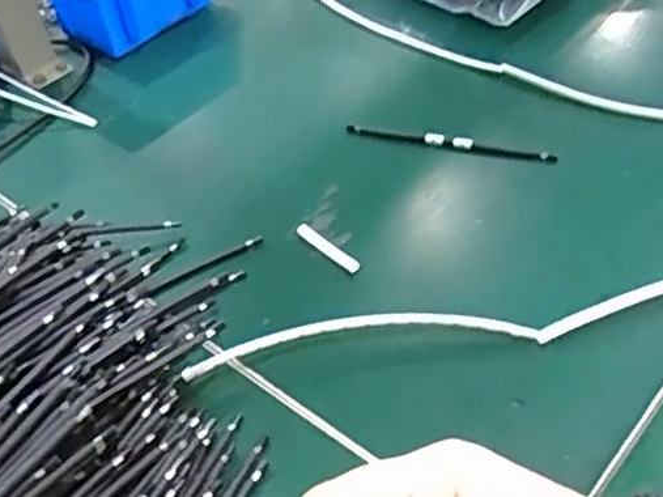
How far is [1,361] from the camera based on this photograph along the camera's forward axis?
0.402m

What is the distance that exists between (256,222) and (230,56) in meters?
0.227

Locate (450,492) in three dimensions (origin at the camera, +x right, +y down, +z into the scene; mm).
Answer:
(33, 67, 221)

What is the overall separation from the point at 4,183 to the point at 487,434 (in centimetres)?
41.7

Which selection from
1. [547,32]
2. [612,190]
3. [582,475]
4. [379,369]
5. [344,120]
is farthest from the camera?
[547,32]

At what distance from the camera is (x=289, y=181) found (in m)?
0.601

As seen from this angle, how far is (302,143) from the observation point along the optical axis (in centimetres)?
62.8

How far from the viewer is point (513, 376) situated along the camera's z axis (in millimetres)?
454

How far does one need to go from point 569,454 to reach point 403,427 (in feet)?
0.288

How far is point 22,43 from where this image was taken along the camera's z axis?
2.319 ft

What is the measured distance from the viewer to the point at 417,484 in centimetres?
22.3

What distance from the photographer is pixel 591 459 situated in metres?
0.418

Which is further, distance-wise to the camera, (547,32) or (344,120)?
(547,32)

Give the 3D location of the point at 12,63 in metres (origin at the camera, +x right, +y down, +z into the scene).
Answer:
(-0.286, -0.166, 0.721)

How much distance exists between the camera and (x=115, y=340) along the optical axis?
42.2cm

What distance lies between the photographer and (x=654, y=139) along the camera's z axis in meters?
0.582

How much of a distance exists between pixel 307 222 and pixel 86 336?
0.188 meters

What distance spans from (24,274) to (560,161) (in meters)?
0.372

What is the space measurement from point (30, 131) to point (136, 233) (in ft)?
0.628

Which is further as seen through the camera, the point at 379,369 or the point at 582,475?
the point at 379,369

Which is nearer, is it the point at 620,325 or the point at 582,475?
the point at 582,475

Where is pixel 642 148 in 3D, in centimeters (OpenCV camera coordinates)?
(22.3, -7.2, 57.7)

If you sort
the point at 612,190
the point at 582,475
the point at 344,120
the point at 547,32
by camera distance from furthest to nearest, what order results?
the point at 547,32, the point at 344,120, the point at 612,190, the point at 582,475
